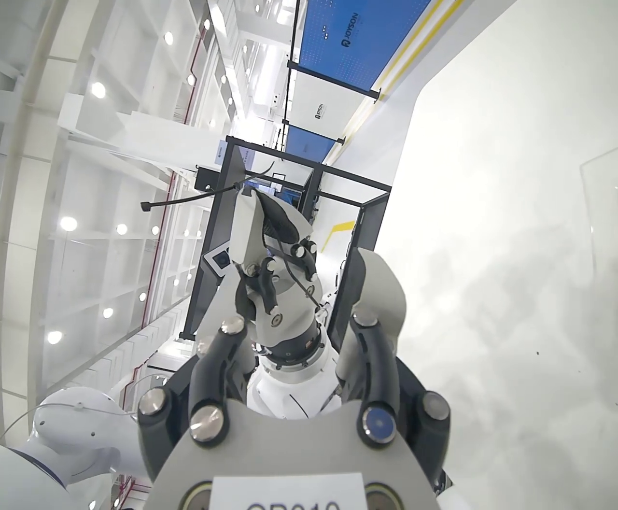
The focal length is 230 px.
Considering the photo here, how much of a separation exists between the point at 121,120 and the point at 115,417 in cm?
326.7

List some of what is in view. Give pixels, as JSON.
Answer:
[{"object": "black zip tie", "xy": [192, 197]}]

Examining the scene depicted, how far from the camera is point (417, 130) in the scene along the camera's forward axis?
0.49 metres

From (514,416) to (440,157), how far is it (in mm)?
373

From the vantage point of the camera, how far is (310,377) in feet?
0.77

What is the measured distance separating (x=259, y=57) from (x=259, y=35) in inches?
23.14

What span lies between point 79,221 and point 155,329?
8.340 feet

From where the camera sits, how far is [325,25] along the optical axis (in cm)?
222.3

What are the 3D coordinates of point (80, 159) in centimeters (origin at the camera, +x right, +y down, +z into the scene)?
(-251.3, -108.5, 248.4)

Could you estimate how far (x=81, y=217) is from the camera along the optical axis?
269.6 centimetres

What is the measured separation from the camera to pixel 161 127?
271.2 centimetres

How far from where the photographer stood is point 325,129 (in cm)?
409.9

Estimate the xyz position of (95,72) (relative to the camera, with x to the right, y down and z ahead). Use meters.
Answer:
(-2.174, -1.941, 2.211)

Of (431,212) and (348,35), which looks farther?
(348,35)

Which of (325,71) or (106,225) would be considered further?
(106,225)

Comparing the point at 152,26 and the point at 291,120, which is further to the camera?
the point at 291,120

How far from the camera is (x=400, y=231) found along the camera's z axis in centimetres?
45.8

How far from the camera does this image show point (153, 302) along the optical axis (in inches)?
180.40
